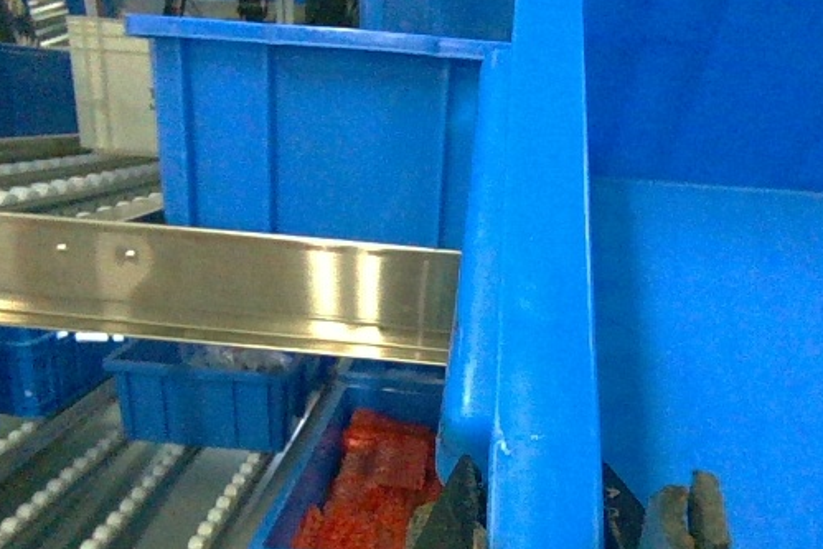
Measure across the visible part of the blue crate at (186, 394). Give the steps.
Actual size: about 33.8 cm
Edge pixels: (118, 387), (302, 407)
Size in the image = sqrt((302 - 118)^2 + (407 - 387)^2) = 185 px
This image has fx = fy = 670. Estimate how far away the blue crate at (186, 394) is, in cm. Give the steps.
Distance = focal length * actual size / size in the image = 670 * 33.8 / 185 = 122.4 cm
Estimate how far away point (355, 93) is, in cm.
50.4
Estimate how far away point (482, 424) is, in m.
0.095
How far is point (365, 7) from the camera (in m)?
1.010
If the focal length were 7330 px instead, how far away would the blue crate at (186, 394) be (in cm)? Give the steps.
Distance = focal length * actual size / size in the image = 7330 * 33.8 / 185 = 1339.2 cm
